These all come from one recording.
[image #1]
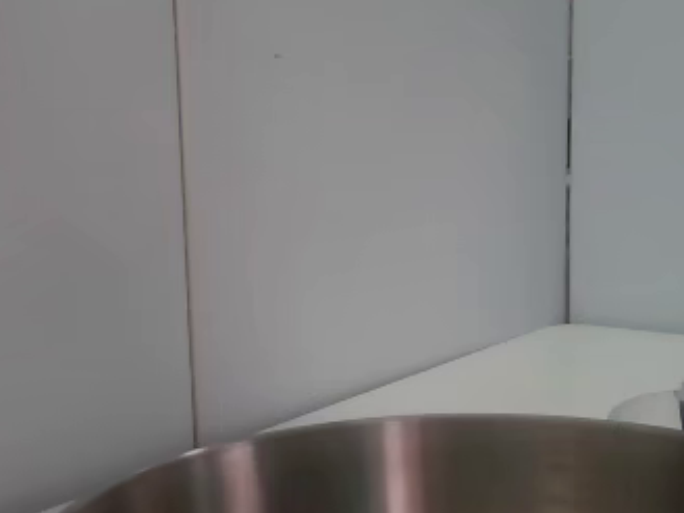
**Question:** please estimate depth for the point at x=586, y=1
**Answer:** ~36.6 in

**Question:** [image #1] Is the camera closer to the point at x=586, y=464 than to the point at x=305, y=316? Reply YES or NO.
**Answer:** YES

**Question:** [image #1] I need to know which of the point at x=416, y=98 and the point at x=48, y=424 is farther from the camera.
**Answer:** the point at x=416, y=98

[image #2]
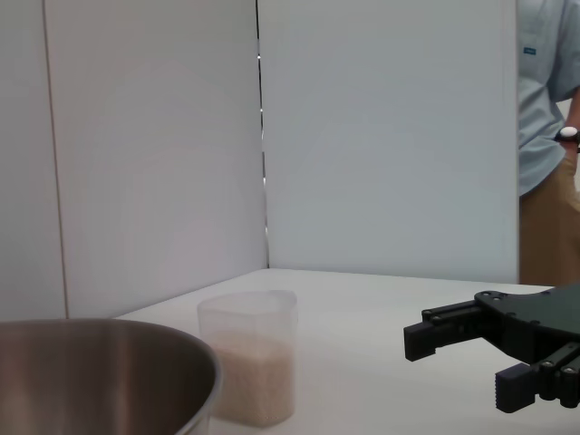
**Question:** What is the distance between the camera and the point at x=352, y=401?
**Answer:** ~15.8 in

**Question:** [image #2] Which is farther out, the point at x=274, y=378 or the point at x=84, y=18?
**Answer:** the point at x=84, y=18

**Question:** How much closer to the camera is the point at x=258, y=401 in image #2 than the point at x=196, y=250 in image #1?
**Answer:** 11.6 in

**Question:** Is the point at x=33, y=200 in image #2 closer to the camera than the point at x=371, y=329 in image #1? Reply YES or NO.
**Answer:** YES

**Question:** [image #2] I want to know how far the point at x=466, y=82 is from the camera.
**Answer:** ~28.8 in

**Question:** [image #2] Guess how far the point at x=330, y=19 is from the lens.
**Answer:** ~32.7 in

